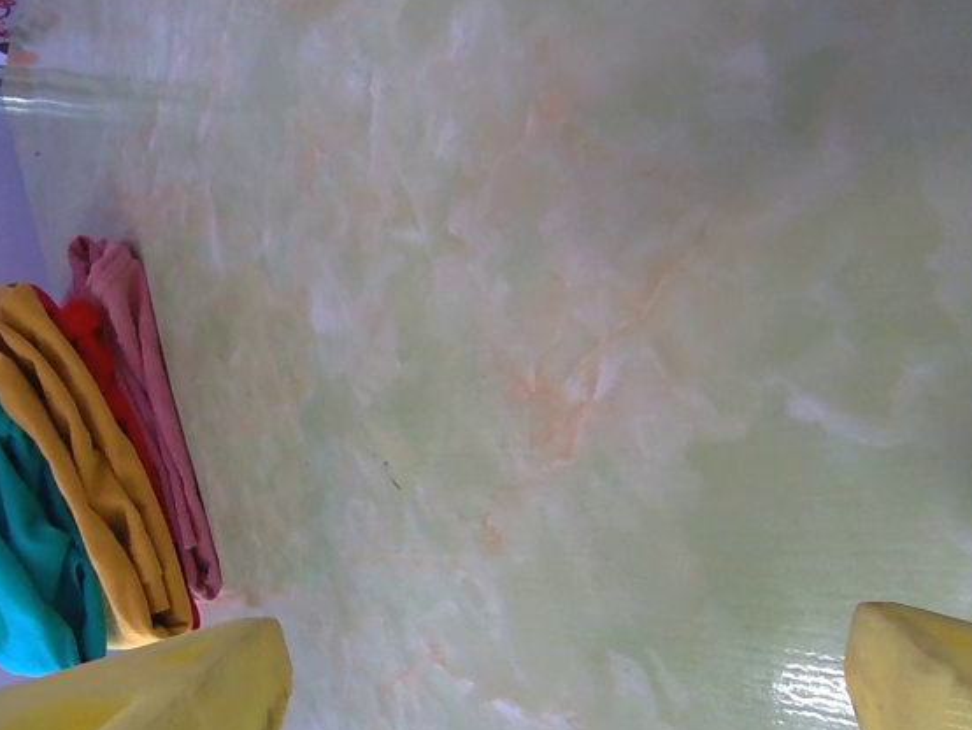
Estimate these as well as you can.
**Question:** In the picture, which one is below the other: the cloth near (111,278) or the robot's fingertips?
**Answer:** the robot's fingertips

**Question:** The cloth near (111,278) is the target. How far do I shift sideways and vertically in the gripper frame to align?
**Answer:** left 9.7 inches; down 1.4 inches

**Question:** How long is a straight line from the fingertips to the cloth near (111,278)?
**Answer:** 15.1 inches

